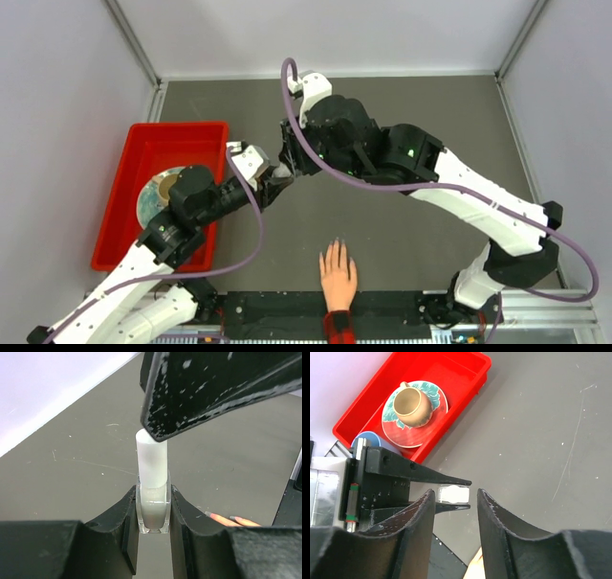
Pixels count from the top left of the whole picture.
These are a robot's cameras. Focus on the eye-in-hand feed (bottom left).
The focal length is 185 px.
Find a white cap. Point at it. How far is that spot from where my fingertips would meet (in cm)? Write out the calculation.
Where the fingertips would meet: pixel (154, 489), depth ≈ 14.9 cm
White cap: pixel (152, 458), depth ≈ 9.2 cm
Forward = object depth - fingertip depth = 9.2 - 14.9 = -5.7 cm
Right of the fingertips ≈ -0.2 cm
Down from the fingertips ≈ -2.3 cm
Distance = sqrt(forward^2 + right^2 + down^2) = sqrt((-5.7)^2 + (-0.2)^2 + (-2.3)^2) = 6.1 cm
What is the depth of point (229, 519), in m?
0.405
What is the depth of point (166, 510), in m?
0.105
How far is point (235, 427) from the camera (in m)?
0.550
